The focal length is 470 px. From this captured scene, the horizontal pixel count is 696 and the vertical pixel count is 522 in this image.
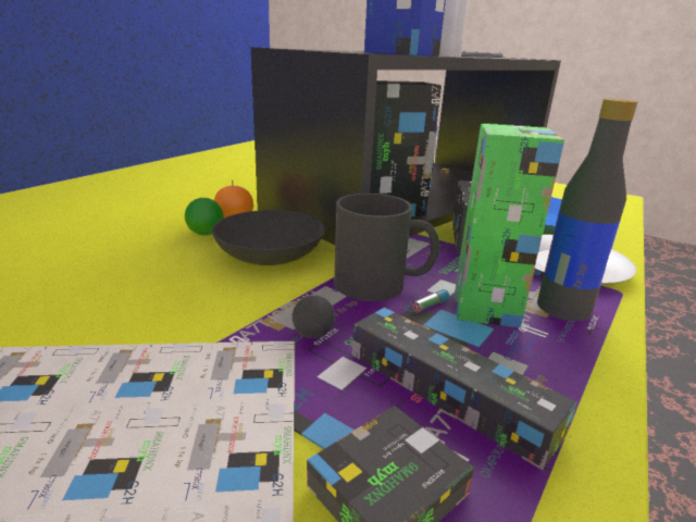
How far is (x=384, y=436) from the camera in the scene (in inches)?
12.58

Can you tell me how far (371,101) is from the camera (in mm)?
582

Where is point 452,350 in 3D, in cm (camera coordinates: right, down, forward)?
(8.9, 7.6, 39.7)

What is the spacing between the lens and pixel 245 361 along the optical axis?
1.407 feet

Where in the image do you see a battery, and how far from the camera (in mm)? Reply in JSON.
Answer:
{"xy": [431, 300], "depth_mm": 523}

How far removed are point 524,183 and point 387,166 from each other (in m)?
0.311

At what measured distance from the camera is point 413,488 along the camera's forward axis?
0.928ft

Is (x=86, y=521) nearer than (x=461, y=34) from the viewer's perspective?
Yes

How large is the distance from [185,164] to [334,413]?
882mm

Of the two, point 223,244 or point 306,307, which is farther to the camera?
point 223,244

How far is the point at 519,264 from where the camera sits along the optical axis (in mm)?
473

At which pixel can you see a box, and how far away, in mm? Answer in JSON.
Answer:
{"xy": [388, 473], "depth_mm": 292}

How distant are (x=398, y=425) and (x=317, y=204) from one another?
428mm

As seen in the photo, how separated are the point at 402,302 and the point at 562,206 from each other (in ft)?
0.661

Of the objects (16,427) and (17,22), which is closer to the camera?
(16,427)

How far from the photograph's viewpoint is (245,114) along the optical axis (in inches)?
52.56

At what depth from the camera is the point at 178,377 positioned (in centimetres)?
40.4

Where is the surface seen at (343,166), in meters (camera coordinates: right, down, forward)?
(-0.007, -0.128, 0.636)

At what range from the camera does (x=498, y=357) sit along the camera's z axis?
1.483ft

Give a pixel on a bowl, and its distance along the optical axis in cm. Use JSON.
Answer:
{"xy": [268, 236], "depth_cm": 69.1}

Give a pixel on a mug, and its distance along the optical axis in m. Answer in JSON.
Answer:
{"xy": [376, 246], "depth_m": 0.512}
